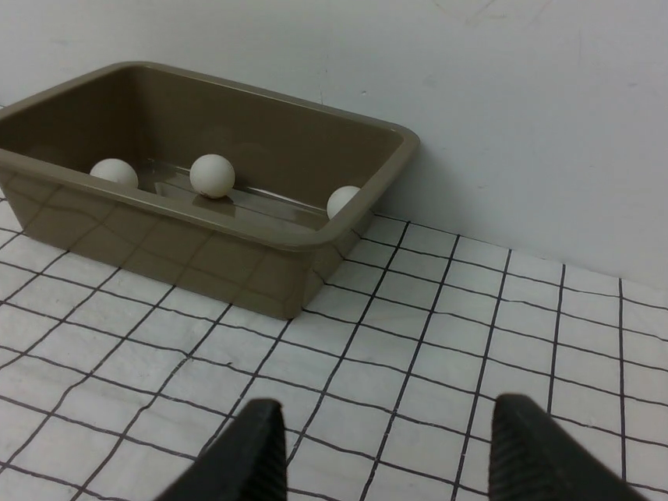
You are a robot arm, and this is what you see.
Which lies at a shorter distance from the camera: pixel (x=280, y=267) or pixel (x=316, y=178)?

pixel (x=280, y=267)

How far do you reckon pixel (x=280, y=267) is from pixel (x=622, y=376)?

approximately 25.8 cm

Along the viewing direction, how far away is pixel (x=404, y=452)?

approximately 42.6 cm

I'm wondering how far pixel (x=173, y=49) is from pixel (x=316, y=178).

approximately 18.2 cm

